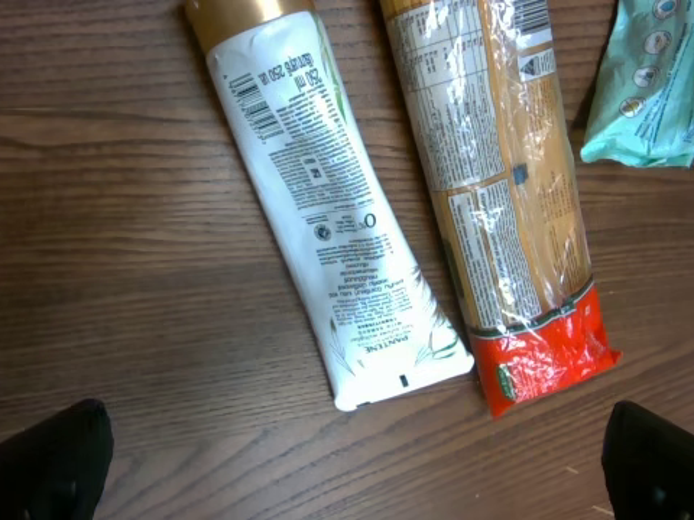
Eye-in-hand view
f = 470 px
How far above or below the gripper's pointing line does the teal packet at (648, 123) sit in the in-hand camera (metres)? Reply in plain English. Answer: Around 0.027 meters up, I think.
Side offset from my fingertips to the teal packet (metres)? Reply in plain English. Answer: Best guess: 0.167 meters right.
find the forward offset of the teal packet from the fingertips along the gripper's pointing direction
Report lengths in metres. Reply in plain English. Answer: 0.198 meters forward.
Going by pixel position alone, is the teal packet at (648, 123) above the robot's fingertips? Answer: Yes.
